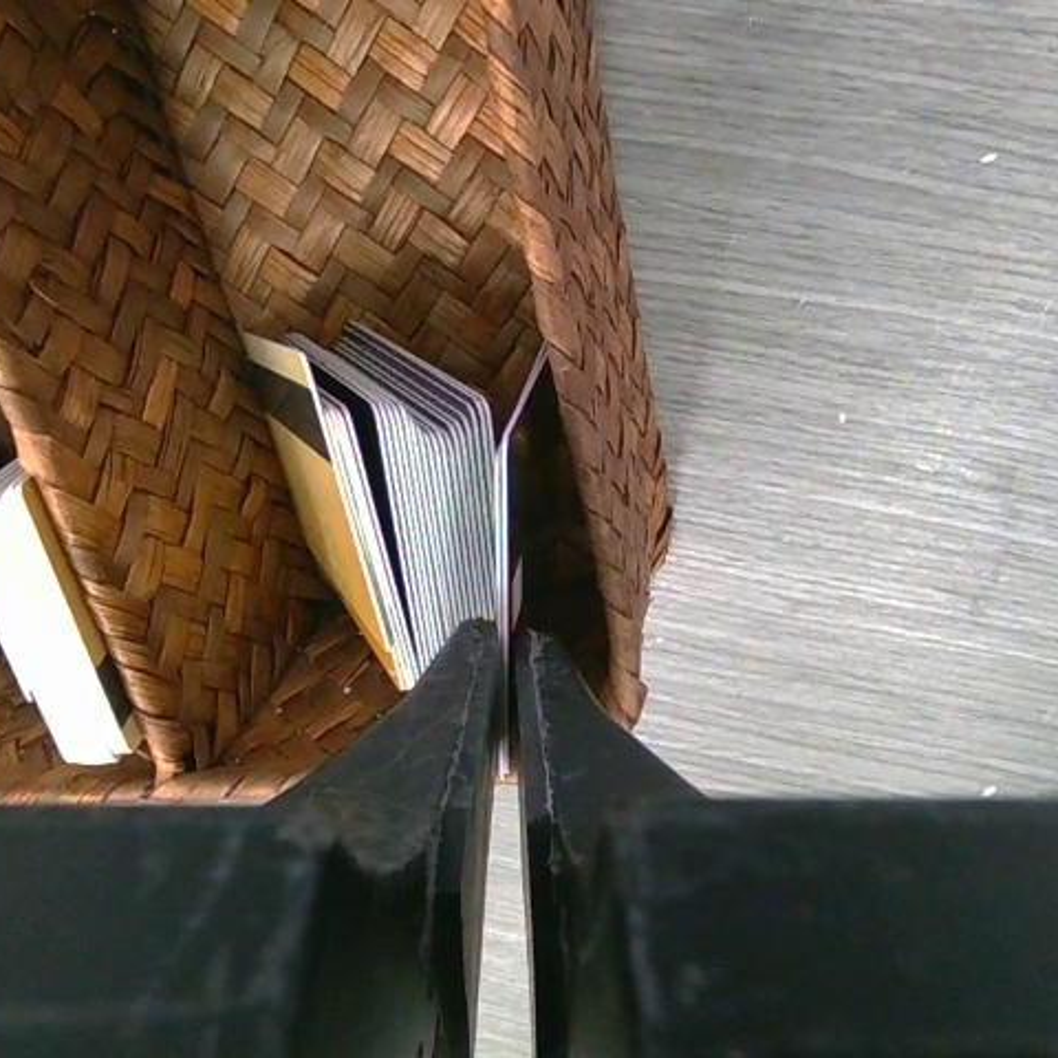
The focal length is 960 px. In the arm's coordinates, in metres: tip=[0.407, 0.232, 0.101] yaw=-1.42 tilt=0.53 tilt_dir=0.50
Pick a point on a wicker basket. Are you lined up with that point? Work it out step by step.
Wicker basket: at (404, 208)
Spot straight below the gripper: (582, 473)
Error right in the image ≈ -0.039 m
Error up in the image ≈ 0.060 m
Image right, in the arm's axes = (cos(yaw), sin(yaw)) = (cos(-1.42), sin(-1.42)) = (0.150, -0.989)
Image up, in the arm's axes = (-sin(yaw), cos(yaw)) = (0.989, 0.150)
Move = error right × image right + error up × image up = -0.039 × (0.150, -0.989) + 0.060 × (0.989, 0.150) = (0.053, 0.048) m
New position = tip + move = (0.407, 0.232) + (0.053, 0.048) = (0.460, 0.280) m
Length of the move = √(0.053² + 0.048²) = 0.072 m
Lined up (within 0.02 m)? 0.072 ≥ 0.02, so no
